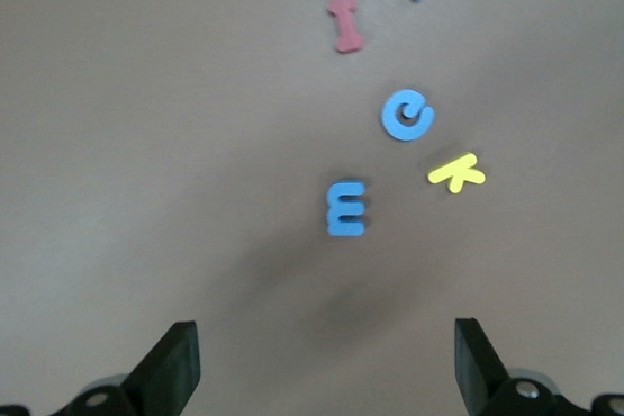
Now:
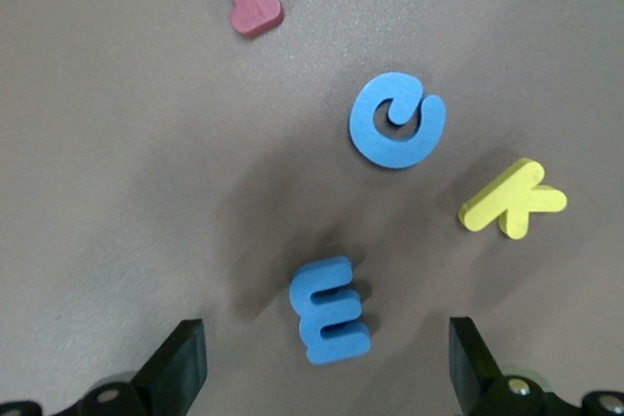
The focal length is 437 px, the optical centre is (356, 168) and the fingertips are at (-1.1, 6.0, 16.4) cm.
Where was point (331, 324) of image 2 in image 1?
[345, 215]
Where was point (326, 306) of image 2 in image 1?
[345, 204]
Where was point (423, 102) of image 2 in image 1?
[423, 109]
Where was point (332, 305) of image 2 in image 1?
[348, 204]
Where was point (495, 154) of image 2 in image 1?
[454, 146]
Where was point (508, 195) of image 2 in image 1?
[455, 168]
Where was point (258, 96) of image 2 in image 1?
[338, 85]
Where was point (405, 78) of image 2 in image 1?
[416, 94]
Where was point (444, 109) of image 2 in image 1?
[433, 115]
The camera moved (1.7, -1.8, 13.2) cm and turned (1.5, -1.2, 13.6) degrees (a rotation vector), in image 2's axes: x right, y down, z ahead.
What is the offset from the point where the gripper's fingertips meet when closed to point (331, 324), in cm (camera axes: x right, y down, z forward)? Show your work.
Match in image 1: (345, 215)
Lens distortion: small
With the camera's turn undone = (345, 215) rotated by (-1.5, 1.2, -13.6) degrees = (367, 227)
Disparity in y = 227 - 324 = -97 px
Pixels from centre = 227 - 168 = 59 px
Depth = (focal length * move down - pixels from centre * move ahead) / disparity = (437 * (-1.8) - 59 * 13.2) / (-97) = (-786.6 - 778.8) / (-97) = -1565.4 / (-97) = 16.1 cm
Right of the camera = (x - centre x) * depth / focal length = (331 - 356) * 16.1 / 437 = -0.9 cm
Down from the camera = (y - centre y) * depth / focal length = (324 - 168) * 16.1 / 437 = 5.7 cm
Offset = (right, down, depth) - fingertips = (-0.9, 5.7, 16.1) - (-1.1, 6.0, 16.4) = (0.2, -0.3, -0.3) cm
If I closed now, would that point be between the fingertips? yes
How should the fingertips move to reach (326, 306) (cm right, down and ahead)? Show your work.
Match in image 1: (345, 204)
Lens distortion: small
With the camera's turn undone = (345, 204) rotated by (-1.5, 1.2, -13.6) degrees = (364, 216)
Disparity in y = 216 - 306 = -90 px
Pixels from centre = 216 - 168 = 48 px
Depth = (focal length * move down - pixels from centre * move ahead) / disparity = (437 * (-1.8) - 48 * 13.2) / (-90) = (-786.6 - 633.6) / (-90) = -1420.2 / (-90) = 15.8 cm
Right of the camera = (x - centre x) * depth / focal length = (326 - 356) * 15.8 / 437 = -1.1 cm
Down from the camera = (y - centre y) * depth / focal length = (306 - 168) * 15.8 / 437 = 5.0 cm
Offset = (right, down, depth) - fingertips = (-1.1, 5.0, 15.8) - (-1.1, 6.0, 16.4) = (0.0, -1.0, -0.6) cm
If I closed now, would that point be between the fingertips? maybe
